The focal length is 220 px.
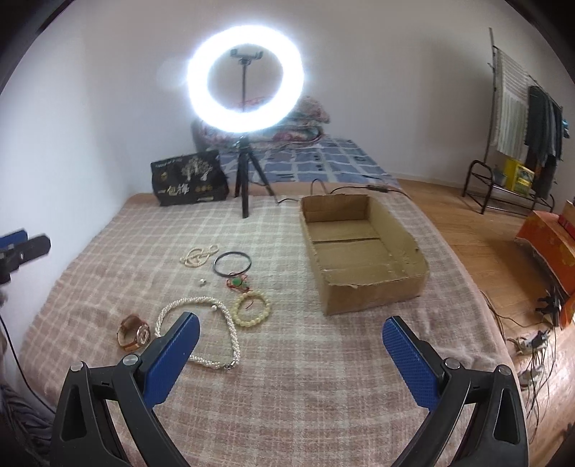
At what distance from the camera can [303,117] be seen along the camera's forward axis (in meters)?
1.045

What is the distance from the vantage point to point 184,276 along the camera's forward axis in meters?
0.369

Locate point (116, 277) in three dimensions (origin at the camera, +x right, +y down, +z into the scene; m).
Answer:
(-0.363, 0.058, 0.358)

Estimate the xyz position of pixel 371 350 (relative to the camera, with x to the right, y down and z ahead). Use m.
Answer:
(0.105, 0.130, 0.251)

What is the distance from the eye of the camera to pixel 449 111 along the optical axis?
124.4 centimetres

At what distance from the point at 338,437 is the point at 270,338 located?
15.5cm

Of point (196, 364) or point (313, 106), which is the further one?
point (313, 106)

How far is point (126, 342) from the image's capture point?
0.252 meters

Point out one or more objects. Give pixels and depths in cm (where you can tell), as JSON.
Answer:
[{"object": "open cardboard box", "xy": [363, 252], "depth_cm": 40.3}, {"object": "cream bead bracelet", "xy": [252, 308]}, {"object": "pearl necklace", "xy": [201, 323]}, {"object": "clothes rack", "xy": [518, 137]}]

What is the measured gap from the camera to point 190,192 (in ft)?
1.933

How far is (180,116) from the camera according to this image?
0.918 meters

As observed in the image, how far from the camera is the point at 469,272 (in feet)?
2.594

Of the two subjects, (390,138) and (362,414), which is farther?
(390,138)

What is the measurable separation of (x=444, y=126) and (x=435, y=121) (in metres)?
0.112

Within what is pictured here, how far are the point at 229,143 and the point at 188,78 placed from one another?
0.826 m

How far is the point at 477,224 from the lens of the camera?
44.38 inches

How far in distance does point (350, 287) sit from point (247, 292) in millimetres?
159

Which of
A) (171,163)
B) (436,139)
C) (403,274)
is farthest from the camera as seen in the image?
(436,139)
